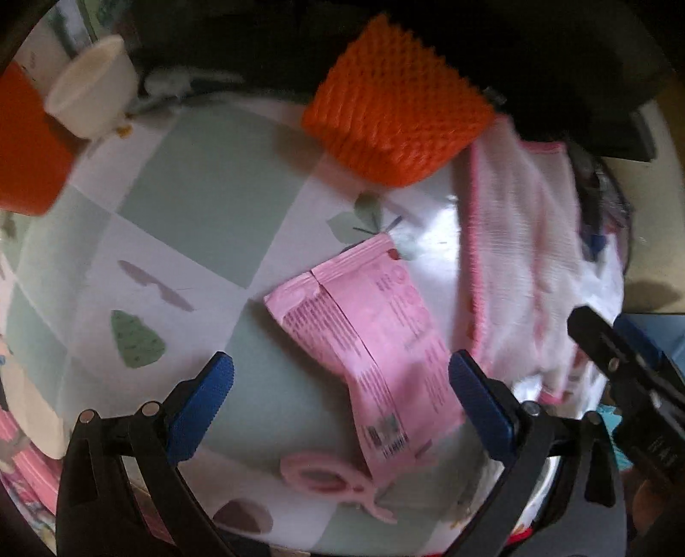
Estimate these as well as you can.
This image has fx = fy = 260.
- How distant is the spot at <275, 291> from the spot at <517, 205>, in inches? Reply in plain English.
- Looks like 6.3 inches.
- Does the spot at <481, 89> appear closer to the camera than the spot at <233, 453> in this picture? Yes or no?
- no
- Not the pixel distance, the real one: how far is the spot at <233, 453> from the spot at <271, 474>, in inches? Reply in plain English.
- About 1.0 inches apart.
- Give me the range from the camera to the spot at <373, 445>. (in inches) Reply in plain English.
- Roughly 4.4 inches from the viewpoint.
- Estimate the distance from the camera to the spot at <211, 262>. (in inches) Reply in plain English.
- It's 5.0 inches away.
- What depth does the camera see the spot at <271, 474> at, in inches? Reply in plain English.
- It's roughly 4.8 inches from the lens.
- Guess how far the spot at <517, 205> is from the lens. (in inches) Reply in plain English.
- I'd say 5.6 inches.
